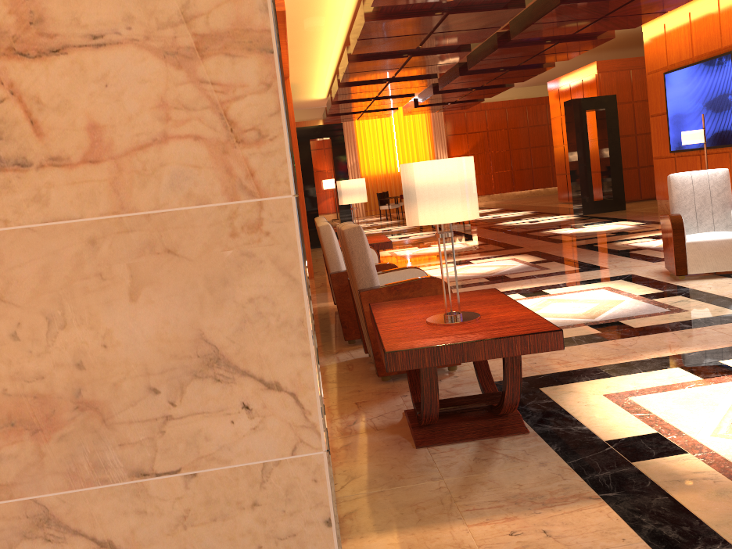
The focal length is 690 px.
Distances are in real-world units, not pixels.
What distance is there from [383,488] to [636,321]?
9.65 ft

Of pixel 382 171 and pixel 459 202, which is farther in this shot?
pixel 382 171

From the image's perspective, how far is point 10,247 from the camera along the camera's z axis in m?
1.51

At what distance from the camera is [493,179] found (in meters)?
26.2

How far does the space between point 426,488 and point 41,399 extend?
5.31 ft

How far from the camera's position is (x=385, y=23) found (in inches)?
356

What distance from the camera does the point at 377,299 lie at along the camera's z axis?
4126 millimetres

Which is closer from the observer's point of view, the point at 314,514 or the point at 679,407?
the point at 314,514

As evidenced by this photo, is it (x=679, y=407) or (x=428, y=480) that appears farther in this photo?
(x=679, y=407)

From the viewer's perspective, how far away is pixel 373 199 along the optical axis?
2577cm

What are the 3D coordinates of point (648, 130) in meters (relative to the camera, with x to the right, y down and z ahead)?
(6.94, -3.52, 16.73)

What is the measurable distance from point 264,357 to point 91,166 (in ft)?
1.85

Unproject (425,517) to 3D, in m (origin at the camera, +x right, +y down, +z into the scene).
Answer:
(0.21, 0.86, 2.52)

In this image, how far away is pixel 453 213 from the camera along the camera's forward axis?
118 inches

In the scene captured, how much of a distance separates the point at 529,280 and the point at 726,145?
5684 millimetres

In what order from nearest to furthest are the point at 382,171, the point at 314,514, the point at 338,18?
the point at 314,514 < the point at 338,18 < the point at 382,171

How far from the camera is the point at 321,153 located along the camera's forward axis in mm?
25511

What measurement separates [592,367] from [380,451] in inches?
60.2

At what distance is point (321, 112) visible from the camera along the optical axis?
25.4 metres

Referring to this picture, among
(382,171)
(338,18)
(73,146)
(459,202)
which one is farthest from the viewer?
(382,171)

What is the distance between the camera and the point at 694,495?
243cm

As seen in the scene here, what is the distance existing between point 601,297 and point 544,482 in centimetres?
361

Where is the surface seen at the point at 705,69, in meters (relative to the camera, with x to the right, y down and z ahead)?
(5.52, -3.32, 10.99)
